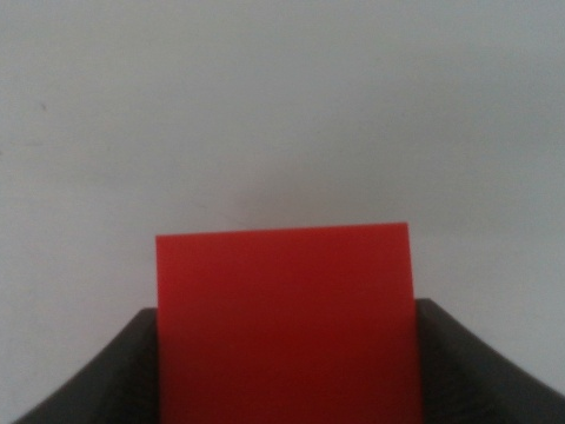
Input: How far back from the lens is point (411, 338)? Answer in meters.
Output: 0.111
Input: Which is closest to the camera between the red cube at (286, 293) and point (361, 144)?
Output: red cube at (286, 293)
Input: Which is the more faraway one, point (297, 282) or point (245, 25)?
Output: point (245, 25)
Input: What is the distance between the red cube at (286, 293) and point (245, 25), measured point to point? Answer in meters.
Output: 0.108
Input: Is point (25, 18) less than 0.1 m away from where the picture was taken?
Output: No
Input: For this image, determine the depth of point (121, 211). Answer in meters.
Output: 0.168
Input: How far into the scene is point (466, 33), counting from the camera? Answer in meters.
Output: 0.186
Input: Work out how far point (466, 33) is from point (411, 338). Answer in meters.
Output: 0.121
